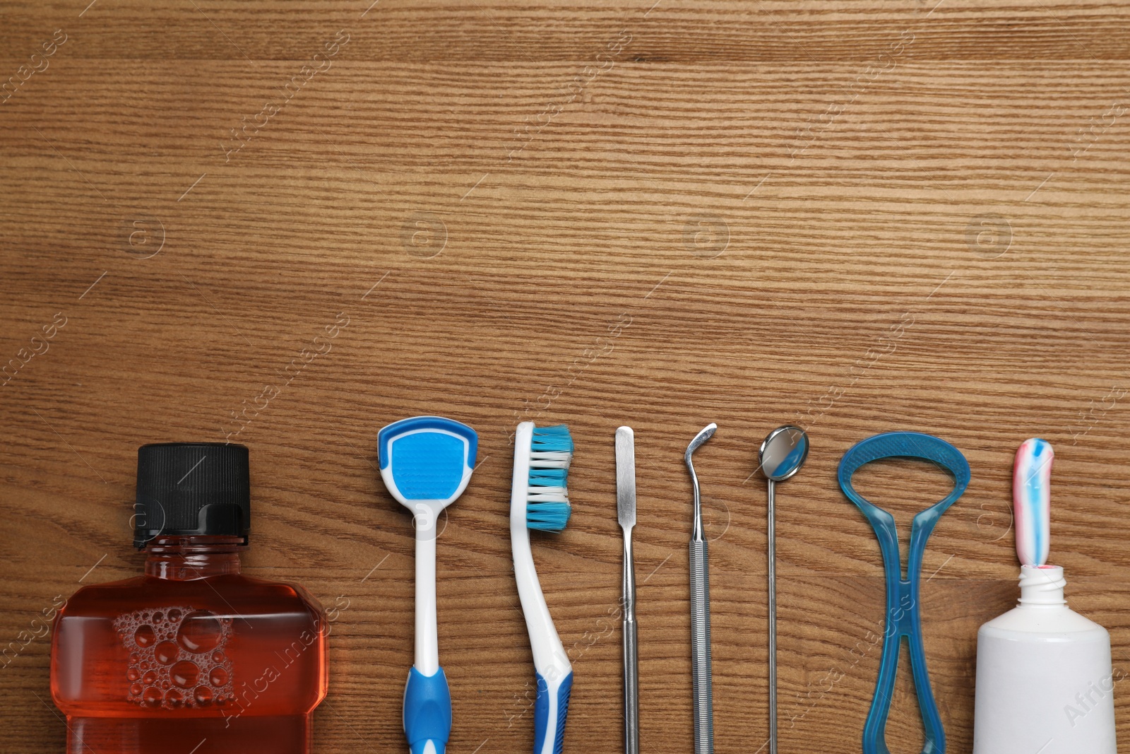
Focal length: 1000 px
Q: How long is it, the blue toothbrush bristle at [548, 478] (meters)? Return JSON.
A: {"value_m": 0.033}
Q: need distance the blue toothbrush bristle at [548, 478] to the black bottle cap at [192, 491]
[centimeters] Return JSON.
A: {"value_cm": 10.8}
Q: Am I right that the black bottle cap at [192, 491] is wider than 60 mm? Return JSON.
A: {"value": false}
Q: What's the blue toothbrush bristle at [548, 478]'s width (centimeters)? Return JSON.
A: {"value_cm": 1.2}
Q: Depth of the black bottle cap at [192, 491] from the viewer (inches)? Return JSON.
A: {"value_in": 11.8}
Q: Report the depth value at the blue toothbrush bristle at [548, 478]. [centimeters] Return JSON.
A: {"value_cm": 32.2}
